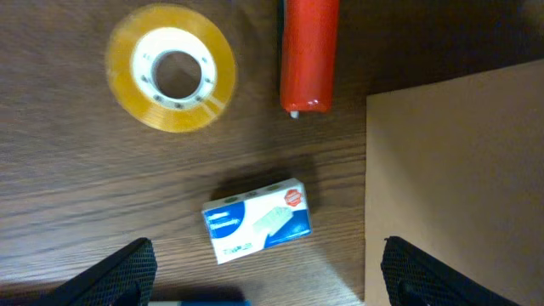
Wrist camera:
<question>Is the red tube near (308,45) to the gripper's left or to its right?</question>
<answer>Right.</answer>
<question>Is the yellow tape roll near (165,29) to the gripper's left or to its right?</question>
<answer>Left.</answer>
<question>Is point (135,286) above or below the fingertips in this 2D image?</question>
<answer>Below.</answer>
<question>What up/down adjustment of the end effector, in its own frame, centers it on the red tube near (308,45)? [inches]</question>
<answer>Up by 2.4 inches.</answer>
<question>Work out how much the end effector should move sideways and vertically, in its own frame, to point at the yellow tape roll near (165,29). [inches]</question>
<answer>Left by 1.8 inches, then up by 2.7 inches.</answer>
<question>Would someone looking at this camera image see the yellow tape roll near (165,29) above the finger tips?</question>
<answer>Yes.</answer>
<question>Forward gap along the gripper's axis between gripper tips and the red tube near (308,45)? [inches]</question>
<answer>2.2 inches.</answer>
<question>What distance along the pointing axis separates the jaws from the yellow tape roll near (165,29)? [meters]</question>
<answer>0.062 meters.</answer>
